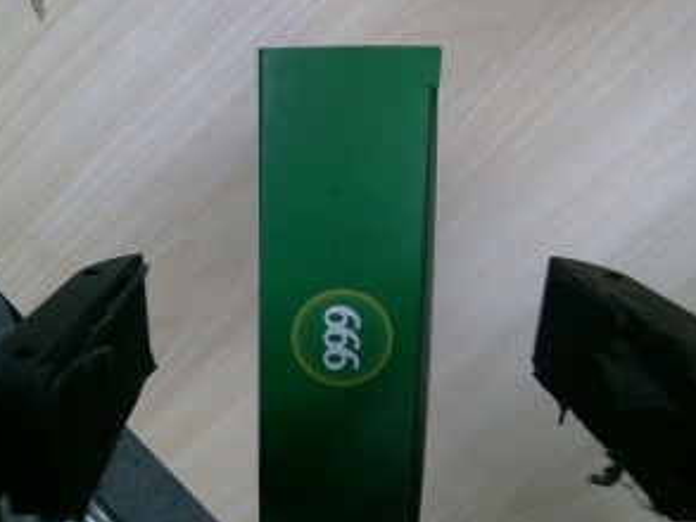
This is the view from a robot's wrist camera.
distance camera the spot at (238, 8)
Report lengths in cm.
approximately 21.0 centimetres
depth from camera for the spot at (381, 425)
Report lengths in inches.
approximately 3.5 inches
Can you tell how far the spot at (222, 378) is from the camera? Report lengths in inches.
approximately 9.4 inches
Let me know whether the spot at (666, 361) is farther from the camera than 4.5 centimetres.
yes
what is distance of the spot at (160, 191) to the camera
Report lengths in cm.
approximately 22.4 centimetres
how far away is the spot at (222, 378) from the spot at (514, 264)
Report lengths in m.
approximately 0.140 metres
